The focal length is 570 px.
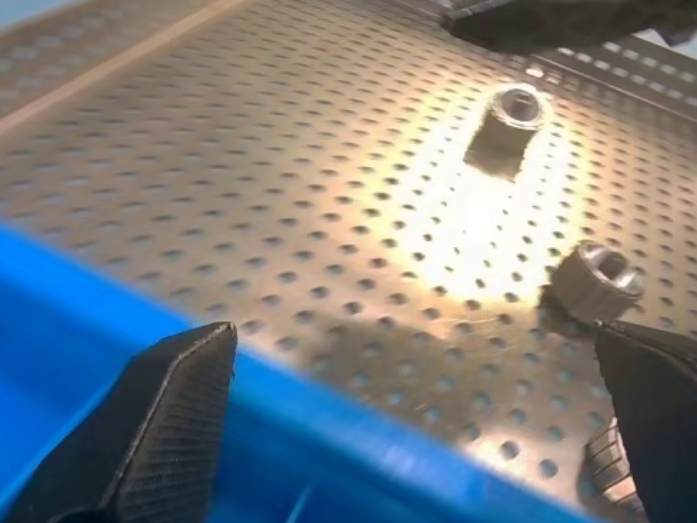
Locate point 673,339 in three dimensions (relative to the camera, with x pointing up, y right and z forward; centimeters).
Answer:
(-1.2, 5.1, 8.5)

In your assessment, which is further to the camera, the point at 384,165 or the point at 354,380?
the point at 384,165

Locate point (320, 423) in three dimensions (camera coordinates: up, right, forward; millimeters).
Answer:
(-41, -7, 140)

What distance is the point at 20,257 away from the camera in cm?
15.8

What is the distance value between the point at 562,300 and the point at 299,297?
0.407ft

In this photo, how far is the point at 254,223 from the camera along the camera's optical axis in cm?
26.3

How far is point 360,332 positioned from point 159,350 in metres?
0.149

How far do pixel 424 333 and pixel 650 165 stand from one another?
247mm

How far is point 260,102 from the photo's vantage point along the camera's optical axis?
0.339 m

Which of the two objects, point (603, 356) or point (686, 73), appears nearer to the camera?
point (603, 356)

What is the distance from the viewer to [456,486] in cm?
13.4

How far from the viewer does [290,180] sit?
0.292m

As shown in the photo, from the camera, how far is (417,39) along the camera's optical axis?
45.2cm

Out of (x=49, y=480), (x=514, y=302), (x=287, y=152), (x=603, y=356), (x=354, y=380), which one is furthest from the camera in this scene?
(x=287, y=152)

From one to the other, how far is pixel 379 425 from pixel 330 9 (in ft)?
1.315

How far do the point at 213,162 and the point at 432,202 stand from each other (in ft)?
0.382

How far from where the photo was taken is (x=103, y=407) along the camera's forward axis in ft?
0.234

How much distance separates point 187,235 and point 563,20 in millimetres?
173

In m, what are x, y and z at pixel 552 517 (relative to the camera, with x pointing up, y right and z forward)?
(-0.062, 0.049, 0.131)

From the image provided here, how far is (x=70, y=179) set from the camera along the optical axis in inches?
10.20

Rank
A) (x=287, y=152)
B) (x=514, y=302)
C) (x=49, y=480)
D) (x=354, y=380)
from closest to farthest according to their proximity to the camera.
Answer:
(x=49, y=480) → (x=354, y=380) → (x=514, y=302) → (x=287, y=152)

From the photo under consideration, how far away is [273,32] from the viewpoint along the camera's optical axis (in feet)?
1.337

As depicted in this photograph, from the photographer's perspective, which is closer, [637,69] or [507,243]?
[507,243]
